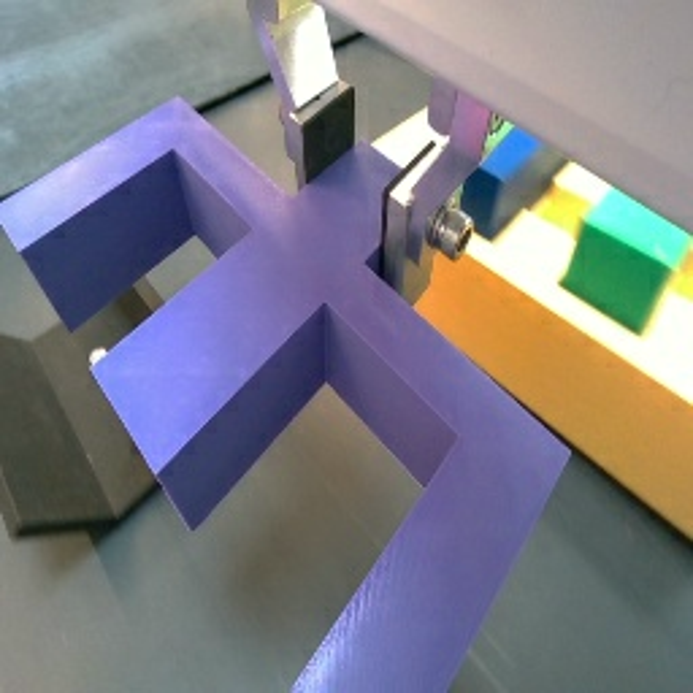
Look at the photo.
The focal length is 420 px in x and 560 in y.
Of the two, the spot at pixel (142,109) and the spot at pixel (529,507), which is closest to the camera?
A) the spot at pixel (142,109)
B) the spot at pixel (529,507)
B) the spot at pixel (529,507)
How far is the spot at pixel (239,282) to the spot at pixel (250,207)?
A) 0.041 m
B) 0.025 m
B) 0.025 m
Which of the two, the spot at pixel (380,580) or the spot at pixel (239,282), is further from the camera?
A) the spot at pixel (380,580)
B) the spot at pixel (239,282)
B) the spot at pixel (239,282)
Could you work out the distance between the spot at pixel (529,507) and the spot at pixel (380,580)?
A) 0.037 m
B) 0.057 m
A) 0.037 m
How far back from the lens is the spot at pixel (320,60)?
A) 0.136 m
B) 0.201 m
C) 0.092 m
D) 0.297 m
A) 0.136 m
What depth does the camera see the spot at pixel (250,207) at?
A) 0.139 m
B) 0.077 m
A) 0.139 m
